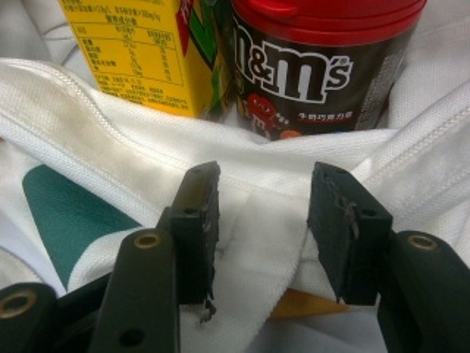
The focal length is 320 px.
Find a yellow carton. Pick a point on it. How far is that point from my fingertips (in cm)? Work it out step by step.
Where the fingertips would meet: pixel (258, 194), depth ≈ 11.2 cm
Yellow carton: pixel (135, 50), depth ≈ 10.6 cm
Ahead = object depth - fingertip depth = 10.6 - 11.2 = -0.6 cm
Right of the fingertips ≈ -4.1 cm
Down from the fingertips ≈ -4.8 cm
Straight-line distance = √(ahead² + right² + down²) = √((-0.6)² + (-4.1)² + (-4.8)²) = 6.3 cm
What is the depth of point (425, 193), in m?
0.096
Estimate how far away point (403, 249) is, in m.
0.062
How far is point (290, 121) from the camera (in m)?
0.119
